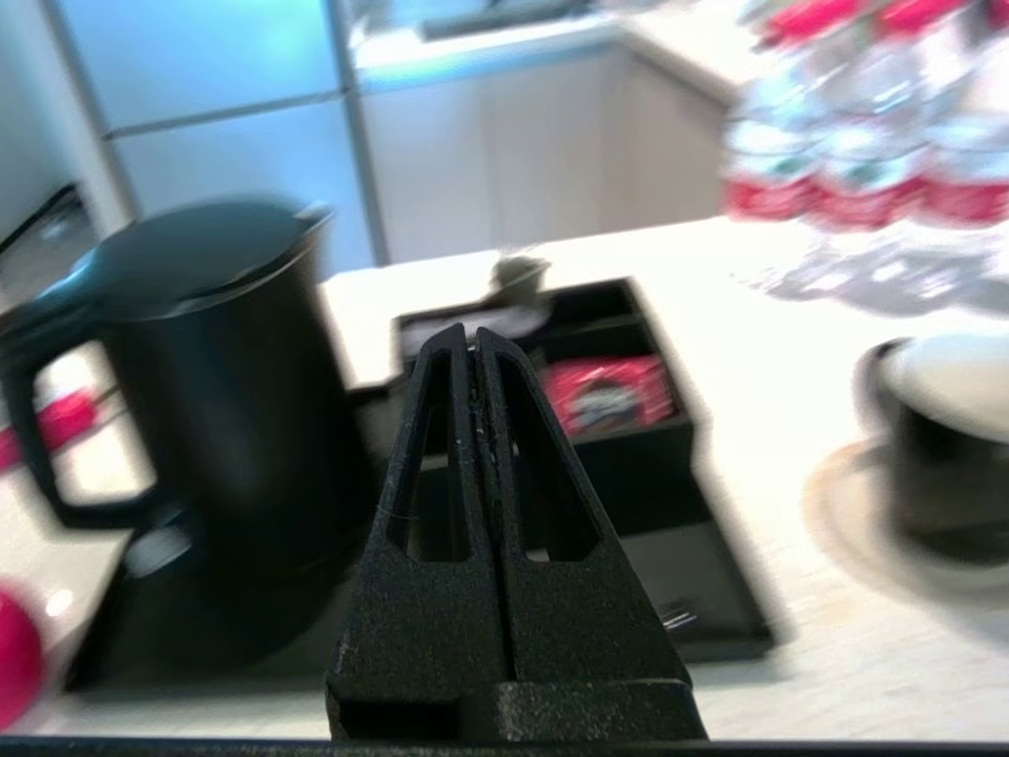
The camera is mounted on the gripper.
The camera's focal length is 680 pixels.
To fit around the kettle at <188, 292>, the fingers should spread 158 mm.
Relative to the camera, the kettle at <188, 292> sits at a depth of 302 mm.
